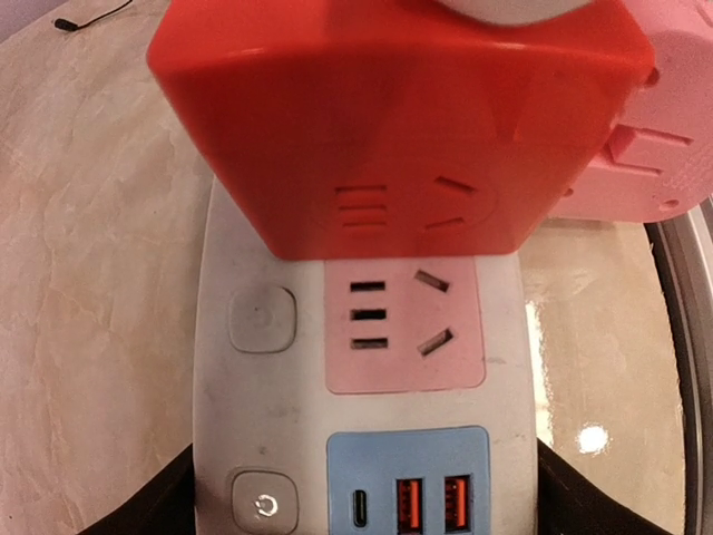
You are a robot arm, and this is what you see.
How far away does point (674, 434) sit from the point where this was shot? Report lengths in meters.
0.091 meters
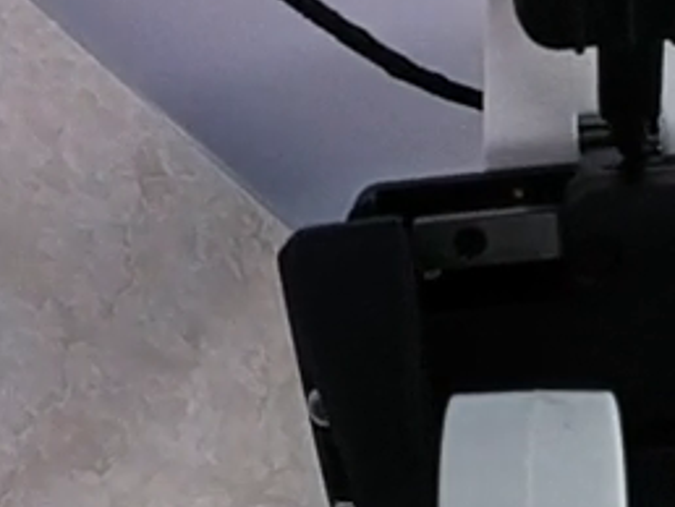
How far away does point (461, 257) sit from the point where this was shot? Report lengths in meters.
0.154 meters
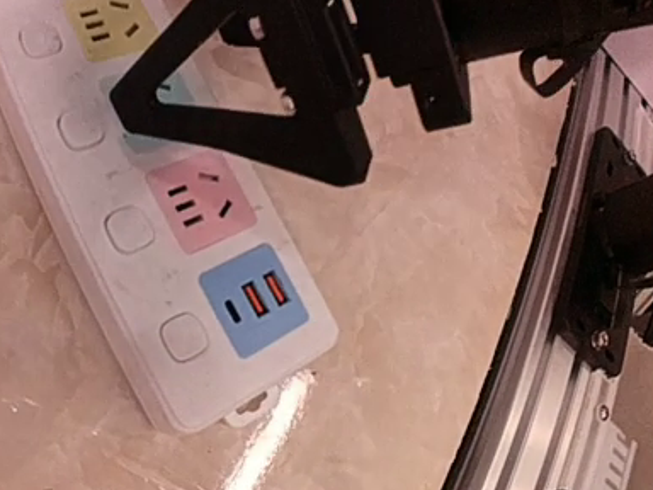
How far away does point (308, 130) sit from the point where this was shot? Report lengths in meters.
0.151 meters
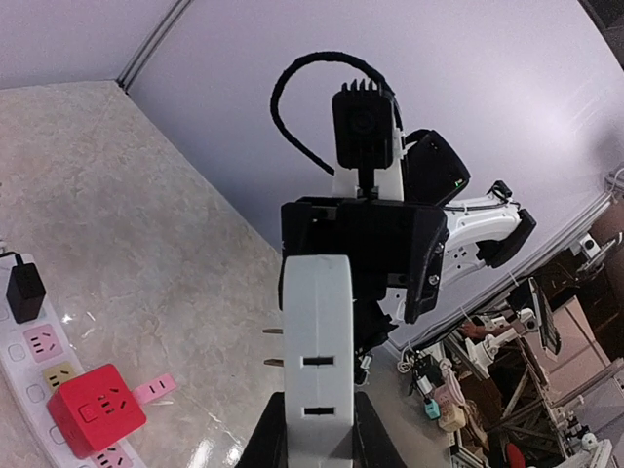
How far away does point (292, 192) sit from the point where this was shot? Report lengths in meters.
0.777 meters
